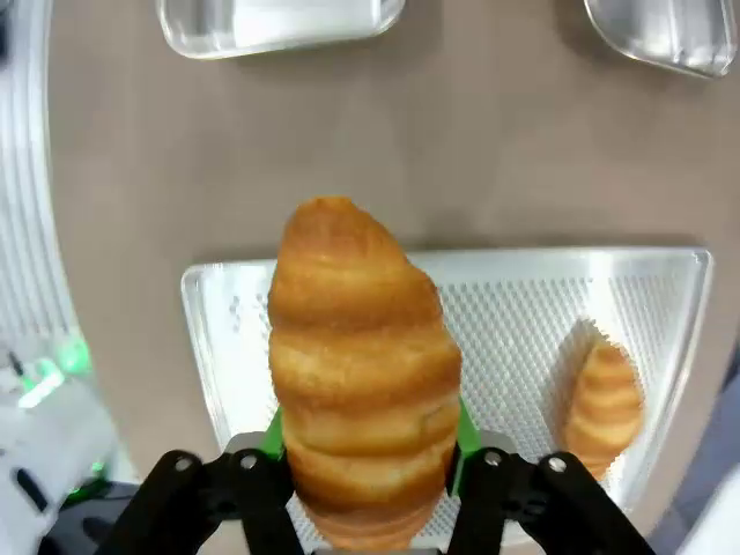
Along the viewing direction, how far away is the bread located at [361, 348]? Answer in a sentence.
In camera coordinates, the bread located at [361, 348] has a depth of 10 cm.
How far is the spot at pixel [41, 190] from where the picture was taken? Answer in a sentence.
The picture puts the spot at pixel [41, 190] at a depth of 38 cm.
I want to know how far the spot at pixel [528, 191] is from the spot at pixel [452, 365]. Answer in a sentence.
The straight-line distance between the spot at pixel [528, 191] and the spot at pixel [452, 365] is 19 cm.
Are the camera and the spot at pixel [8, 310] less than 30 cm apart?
Nope.
